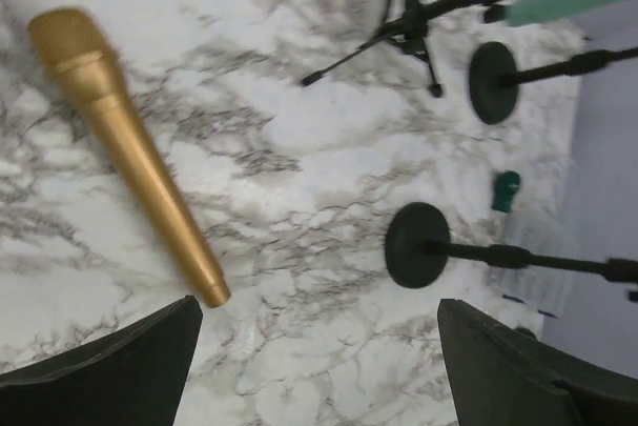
whats the distance to the gold microphone from the gripper fingers
(in centimetres) Just the number.
24.1
